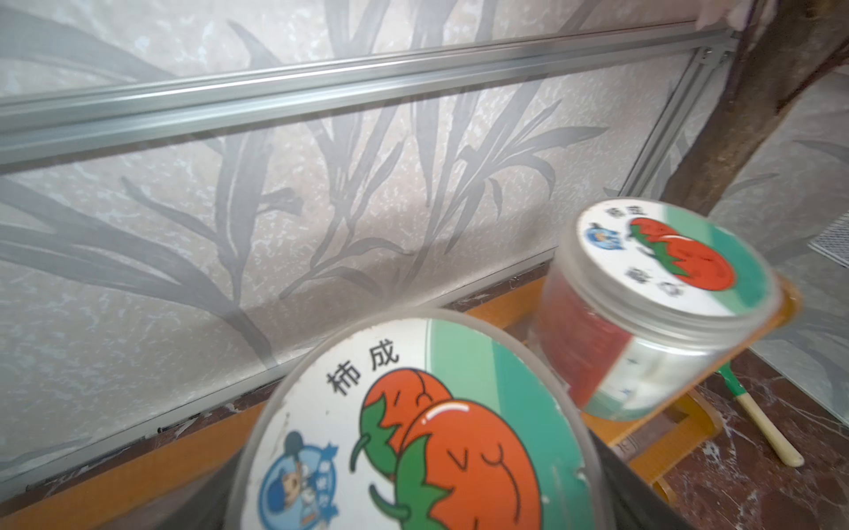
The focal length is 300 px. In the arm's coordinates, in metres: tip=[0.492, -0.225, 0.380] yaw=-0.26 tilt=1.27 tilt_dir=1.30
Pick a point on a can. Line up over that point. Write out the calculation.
Can: at (420, 425)
Where the gripper would land: (423, 431)
Offset right in the image ≈ -0.001 m
Offset up in the image ≈ -0.008 m (measured in the arm's xy plane; from this camera angle, the point appears above the landing spot)
Image right, in the arm's axes = (cos(yaw), sin(yaw)) = (cos(-0.26), sin(-0.26)) = (0.966, -0.257)
Image up, in the arm's axes = (-sin(yaw), cos(yaw)) = (0.257, 0.966)
Move = offset right · image right + offset up · image up = -0.001 · (0.966, -0.257) + (-0.008) · (0.257, 0.966) = (-0.003, -0.007) m
Goal = tip + move = (0.492, -0.225) + (-0.003, -0.007) = (0.489, -0.232) m
Length of the move = √((-0.003)² + (-0.007)²) = 0.008 m
Already lined up (within 0.02 m)? 0.008 < 0.02, so yes
